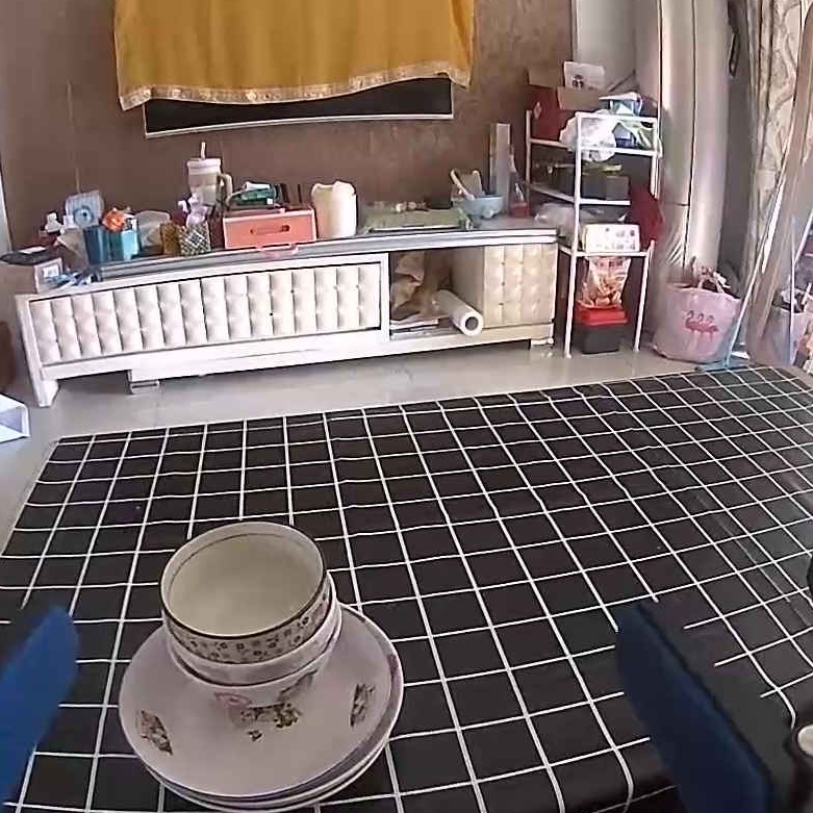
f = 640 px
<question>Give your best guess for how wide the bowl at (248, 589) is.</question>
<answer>0.094 metres</answer>
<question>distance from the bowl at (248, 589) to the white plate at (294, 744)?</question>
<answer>0.110 metres</answer>
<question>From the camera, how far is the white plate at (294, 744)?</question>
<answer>0.355 metres</answer>
